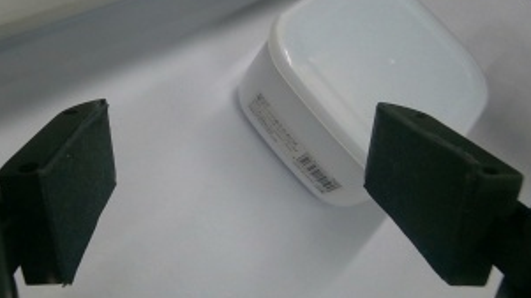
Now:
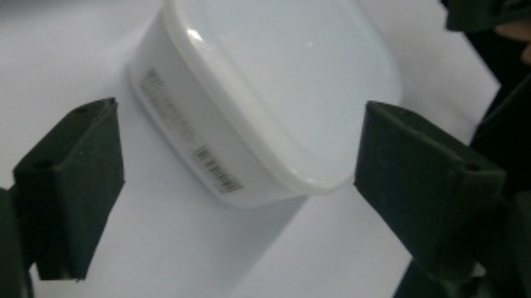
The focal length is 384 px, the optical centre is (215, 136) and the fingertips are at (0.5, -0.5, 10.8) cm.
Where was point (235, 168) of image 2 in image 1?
[333, 170]
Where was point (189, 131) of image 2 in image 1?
[293, 142]
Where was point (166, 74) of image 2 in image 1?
[271, 96]
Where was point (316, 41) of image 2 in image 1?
[398, 57]
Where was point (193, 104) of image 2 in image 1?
[295, 119]
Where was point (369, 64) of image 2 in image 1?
[452, 72]
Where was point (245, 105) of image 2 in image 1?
[340, 116]
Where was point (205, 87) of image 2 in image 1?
[305, 103]
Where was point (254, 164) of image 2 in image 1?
[351, 166]
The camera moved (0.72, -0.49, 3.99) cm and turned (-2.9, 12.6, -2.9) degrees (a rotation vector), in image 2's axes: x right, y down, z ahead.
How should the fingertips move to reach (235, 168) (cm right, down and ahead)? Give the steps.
Same point in image 1: (333, 170)
Lens distortion: small
With the camera's turn undone = (333, 170) rotated by (2.9, -12.6, 2.9) degrees = (244, 153)
Parallax in y = 153 - 168 = -15 px
Pixels from centre = 153 - 136 = 17 px
Depth = (focal length · move down - pixels from centre · move ahead) / parallax = (384 · (-0.49) - 17 · 3.99) / (-15) = (-188.16 - 67.83) / (-15) = -255.99 / (-15) = 17.1 cm
Right of the camera = (x - centre x) · depth / focal length = (235 - 215) · 17.1 / 384 = 0.9 cm
Down from the camera = (y - centre y) · depth / focal length = (168 - 136) · 17.1 / 384 = 1.4 cm
Offset = (right, down, depth) - fingertips = (0.9, 1.4, 17.1) - (0.5, -0.5, 10.8) = (0.4, 1.9, 6.3) cm
Between the fingers? no
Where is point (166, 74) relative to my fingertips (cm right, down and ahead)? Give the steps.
Same point in image 1: (271, 96)
Lens distortion: small
With the camera's turn undone = (271, 96) rotated by (2.9, -12.6, 2.9) degrees = (189, 77)
Parallax in x = 189 - 166 = 23 px
Pixels from centre = 189 - 215 = -26 px
Depth = (focal length · move right - pixels from centre · move ahead) / parallax = (384 · 0.72 - (-26) · 3.99) / 23 = (276.48 - (-103.74)) / 23 = 380.22 / 23 = 16.5 cm
Right of the camera = (x - centre x) · depth / focal length = (166 - 215) · 16.5 / 384 = -2.1 cm
Down from the camera = (y - centre y) · depth / focal length = (74 - 136) · 16.5 / 384 = -2.7 cm
Offset = (right, down, depth) - fingertips = (-2.1, -2.7, 16.5) - (0.5, -0.5, 10.8) = (-2.6, -2.2, 5.7) cm
Between the fingers? no
